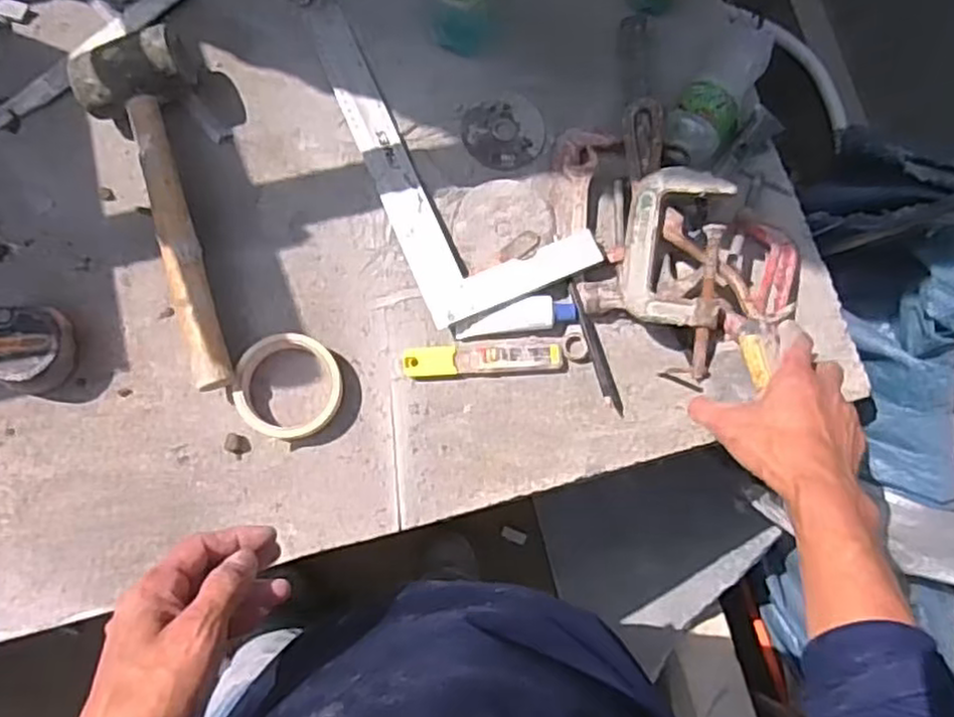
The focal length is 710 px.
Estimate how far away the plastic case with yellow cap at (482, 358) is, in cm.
66.6
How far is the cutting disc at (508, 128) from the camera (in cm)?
71.4
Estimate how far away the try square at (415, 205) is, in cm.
69.8
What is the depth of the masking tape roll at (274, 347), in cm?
64.1
